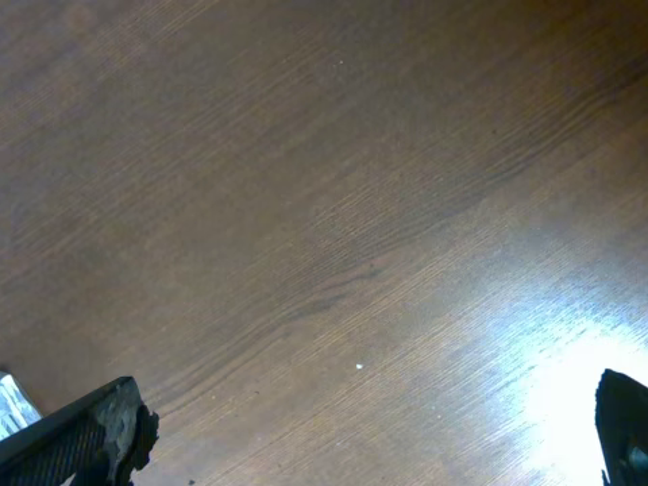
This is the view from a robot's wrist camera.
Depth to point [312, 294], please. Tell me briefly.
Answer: The depth is 387 millimetres.
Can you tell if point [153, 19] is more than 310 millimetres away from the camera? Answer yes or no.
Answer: Yes.
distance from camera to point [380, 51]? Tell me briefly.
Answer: Maybe 380 millimetres.
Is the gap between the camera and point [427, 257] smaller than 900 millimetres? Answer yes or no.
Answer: Yes.
